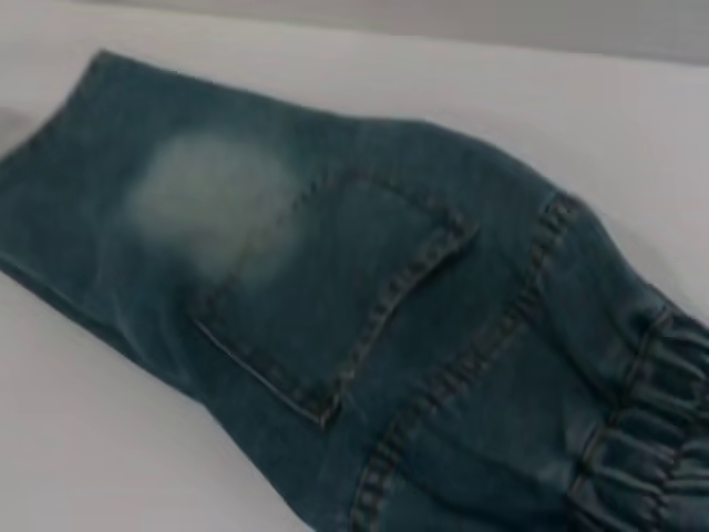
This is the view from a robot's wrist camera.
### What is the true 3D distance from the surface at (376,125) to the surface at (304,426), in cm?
~17.4 centimetres.

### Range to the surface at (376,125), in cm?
~37.9 centimetres.

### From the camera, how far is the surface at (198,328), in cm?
~34.5 centimetres.

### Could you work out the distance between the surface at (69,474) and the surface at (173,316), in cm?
~9.5 centimetres.

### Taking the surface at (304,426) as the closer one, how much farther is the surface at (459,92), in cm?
~9.0 centimetres.

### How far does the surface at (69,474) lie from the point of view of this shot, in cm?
~34.6 centimetres.

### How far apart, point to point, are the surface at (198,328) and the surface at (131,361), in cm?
~5.4 centimetres.

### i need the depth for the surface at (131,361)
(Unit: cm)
~37.0 centimetres.

